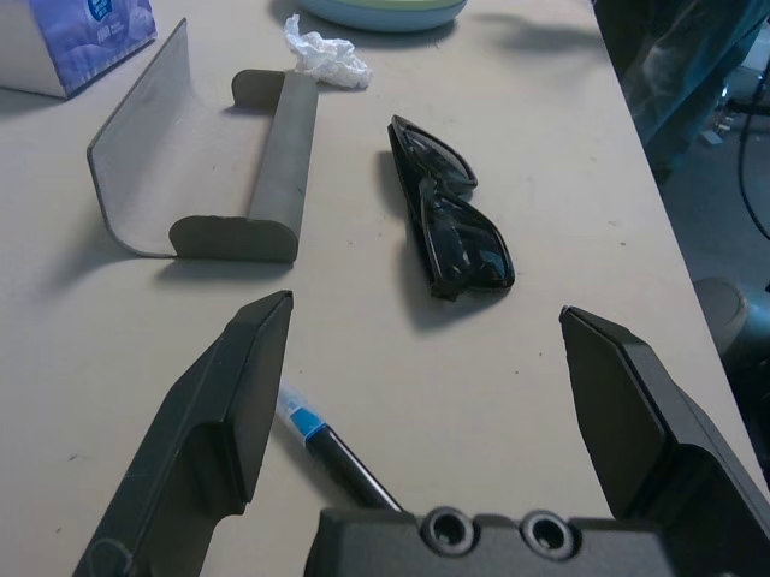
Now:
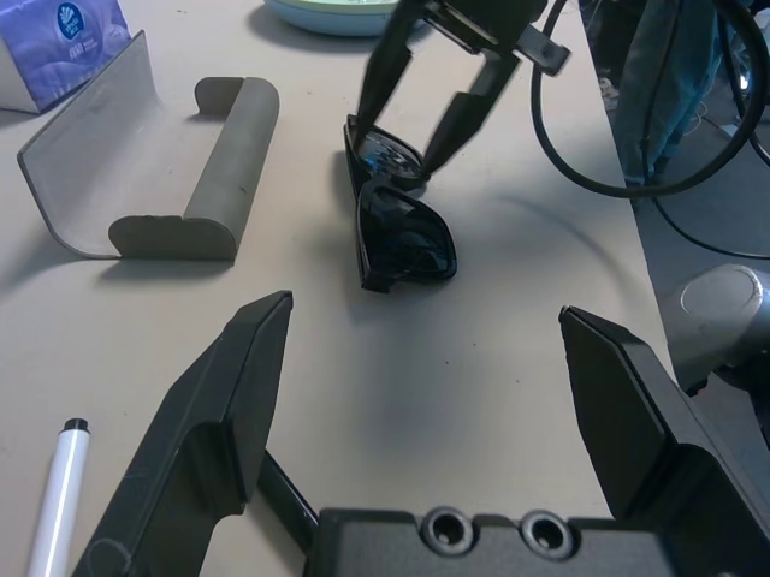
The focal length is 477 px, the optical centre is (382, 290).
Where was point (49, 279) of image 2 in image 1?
[104, 278]
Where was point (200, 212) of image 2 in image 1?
[264, 213]
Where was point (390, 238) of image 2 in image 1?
[452, 245]
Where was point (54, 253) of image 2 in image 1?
[107, 250]
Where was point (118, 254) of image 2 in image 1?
[174, 253]
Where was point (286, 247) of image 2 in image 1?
[344, 250]
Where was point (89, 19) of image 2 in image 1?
[117, 1]
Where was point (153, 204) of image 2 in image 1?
[201, 201]
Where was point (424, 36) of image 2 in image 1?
[449, 33]
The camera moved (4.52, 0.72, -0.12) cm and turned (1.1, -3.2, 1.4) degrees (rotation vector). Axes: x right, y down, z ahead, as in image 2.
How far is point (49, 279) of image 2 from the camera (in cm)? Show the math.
In image 1: (104, 278)
Lens distortion: small
With the camera's turn undone = (104, 278) rotated by (-1.1, 3.2, -1.4) degrees = (139, 294)
Disparity in x = 139 - 49 = 90 px
Pixels from centre = 139 - 382 = -243 px
Depth = (focal length * move right - pixels from centre * move ahead) / disparity = (477 * 4.52 - (-243) * (-0.12)) / 90 = (2156.04 - 29.16) / 90 = 2126.88 / 90 = 23.6 cm
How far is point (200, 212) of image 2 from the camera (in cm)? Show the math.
In image 1: (264, 213)
Lens distortion: small
With the camera's turn undone = (264, 213) rotated by (-1.1, 3.2, -1.4) degrees = (291, 226)
Disparity in x = 291 - 200 = 91 px
Pixels from centre = 291 - 382 = -91 px
Depth = (focal length * move right - pixels from centre * move ahead) / disparity = (477 * 4.52 - (-91) * (-0.12)) / 91 = (2156.04 - 10.92) / 91 = 2145.12 / 91 = 23.6 cm
